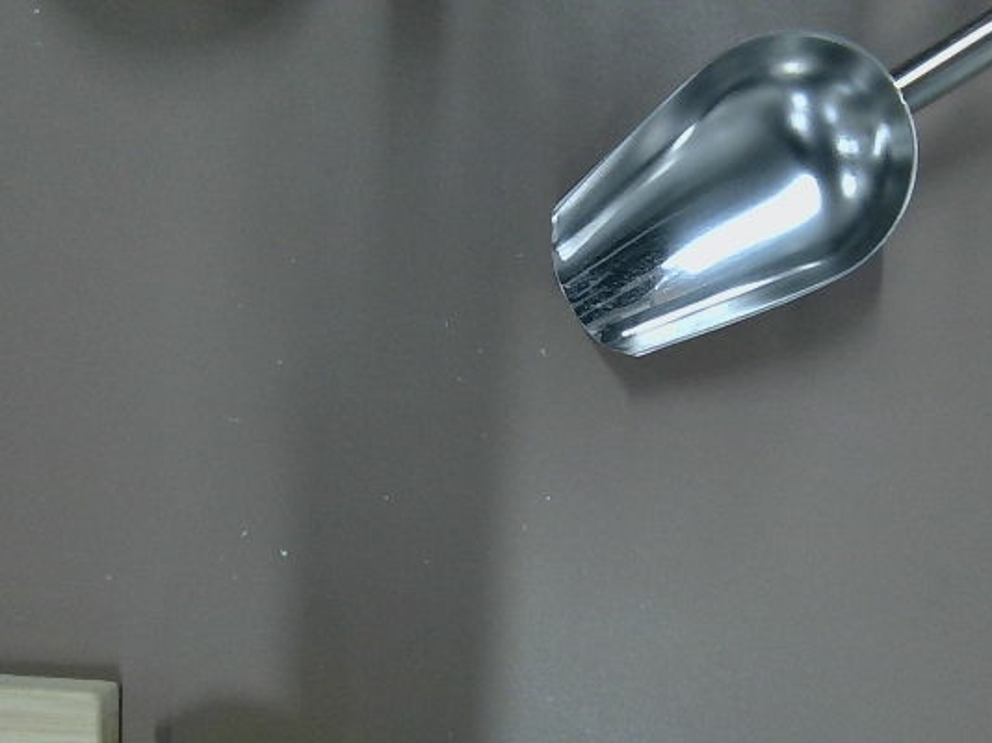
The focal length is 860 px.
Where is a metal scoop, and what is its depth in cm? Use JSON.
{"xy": [744, 186], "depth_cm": 34.6}
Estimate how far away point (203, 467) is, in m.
0.38
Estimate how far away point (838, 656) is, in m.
0.37
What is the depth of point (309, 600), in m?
0.38
